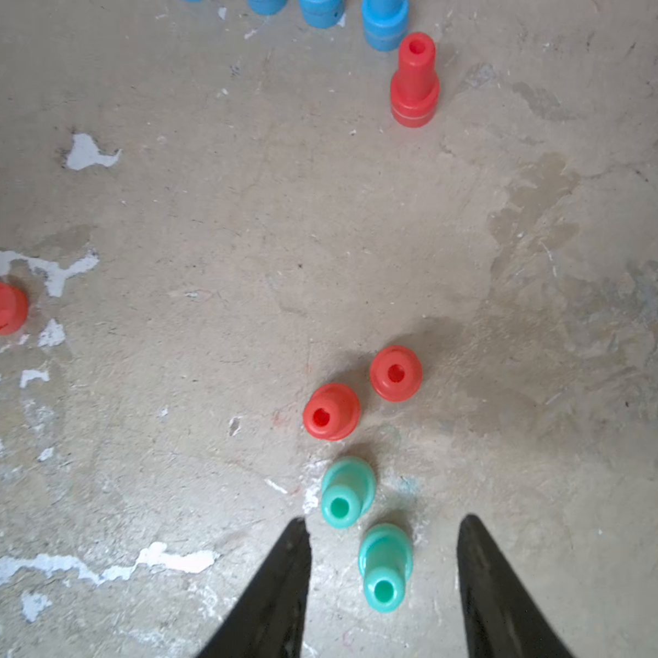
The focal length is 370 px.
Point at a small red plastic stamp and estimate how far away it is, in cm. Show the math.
Location: (414, 83)
Endpoints: (392, 79), (438, 79)
Apparent span = 438 - 392 = 46 px
Actual span ~ 2.3 cm
Distance = focal length * actual span / apparent span = 370 * 2.3 / 46 = 18.5 cm
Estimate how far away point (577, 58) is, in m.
0.21
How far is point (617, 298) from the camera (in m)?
0.20
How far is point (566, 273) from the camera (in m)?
0.20
